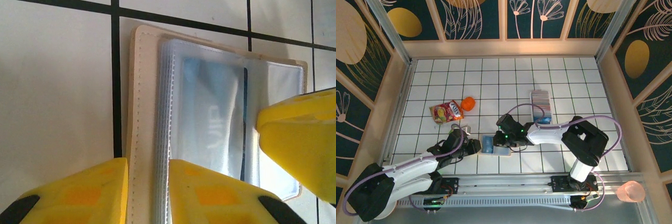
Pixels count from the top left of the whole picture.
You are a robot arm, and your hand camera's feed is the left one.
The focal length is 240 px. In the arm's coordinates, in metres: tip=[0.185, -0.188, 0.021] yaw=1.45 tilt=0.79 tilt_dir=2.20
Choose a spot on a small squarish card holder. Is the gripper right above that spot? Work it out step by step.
Small squarish card holder: pixel (144, 88)
Going straight down, the gripper lands at: (130, 163)
Offset right in the image ≈ 0.007 m
Offset up in the image ≈ 0.033 m
Image right, in the arm's axes = (cos(yaw), sin(yaw)) = (cos(1.45), sin(1.45)) = (0.121, 0.993)
Image up, in the arm's axes = (-sin(yaw), cos(yaw)) = (-0.993, 0.121)
Move = offset right × image right + offset up × image up = 0.007 × (0.121, 0.993) + 0.033 × (-0.993, 0.121) = (-0.032, 0.011) m
Target = tip + move = (0.185, -0.188) + (-0.032, 0.011) = (0.153, -0.177) m
Distance to move = √((-0.032)² + 0.011²) = 0.034 m
Lined up (within 0.02 m)? 0.034 ≥ 0.02, so no
